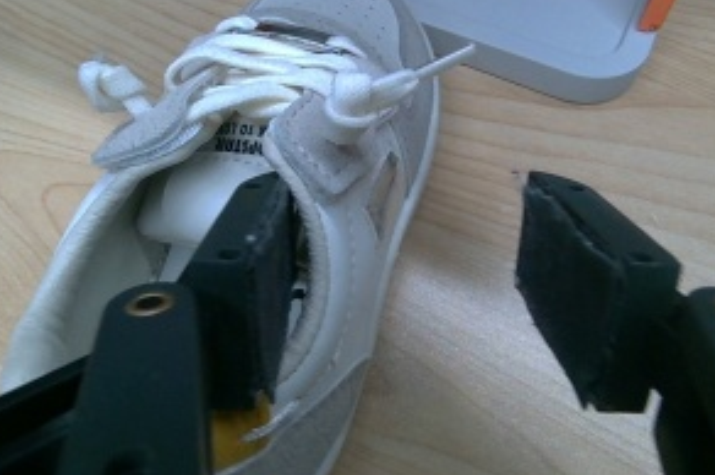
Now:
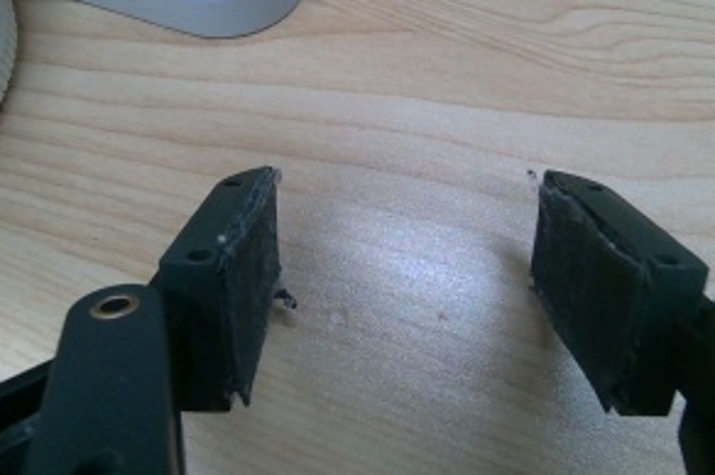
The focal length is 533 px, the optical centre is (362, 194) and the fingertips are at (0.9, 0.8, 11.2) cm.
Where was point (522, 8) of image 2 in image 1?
out of view
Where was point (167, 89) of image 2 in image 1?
[550, 141]
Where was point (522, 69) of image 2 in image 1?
out of view
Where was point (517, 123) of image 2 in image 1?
out of view
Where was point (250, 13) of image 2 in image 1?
[614, 88]
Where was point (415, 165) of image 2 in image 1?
out of view
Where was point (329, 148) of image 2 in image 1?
[687, 200]
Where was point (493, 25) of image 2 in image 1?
out of view
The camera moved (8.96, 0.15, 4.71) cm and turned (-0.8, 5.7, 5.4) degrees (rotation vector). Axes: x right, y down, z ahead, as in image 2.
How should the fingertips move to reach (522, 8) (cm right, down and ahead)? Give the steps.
In image 1: out of view, so can't triangulate
Estimated depth ≈ 14.5 cm
Right of the camera = (x − centre x) × depth ÷ focal length = (522 − 362) × 14.5 ÷ 533 = 4.4 cm
Down from the camera = (y − centre y) × depth ÷ focal length = (8 − 194) × 14.5 ÷ 533 = -5.1 cm
Offset = (right, down, depth) − fingertips = (4.4, -5.1, 14.5) − (0.9, 0.8, 11.2) = (3.5, -5.9, 3.3) cm
If I closed now, would that point be between the fingertips? no
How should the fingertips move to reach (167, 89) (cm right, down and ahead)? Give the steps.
In image 1: (550, 141)
Lens distortion: small
Without the rotation = (550, 141) rotated by (0.8, -5.7, -5.4) degrees = (487, 121)
Parallax in x = 487 − 167 = 320 px
Pixels from centre = 487 − 362 = 125 px
Depth = (focal length × move right − pixels from centre × move ahead) ÷ parallax = (533 × 8.96 − 125 × 4.71) ÷ 320 = (4775.68 − 588.75) ÷ 320 = 4186.93 ÷ 320 = 13.1 cm
Right of the camera = (x − centre x) × depth ÷ focal length = (167 − 362) × 13.1 ÷ 533 = -4.8 cm
Down from the camera = (y − centre y) × depth ÷ focal length = (89 − 194) × 13.1 ÷ 533 = -2.6 cm
Offset = (right, down, depth) − fingertips = (-4.8, -2.6, 13.1) − (0.9, 0.8, 11.2) = (-5.7, -3.4, 1.9) cm
If I closed now, would that point be between the fingertips? no
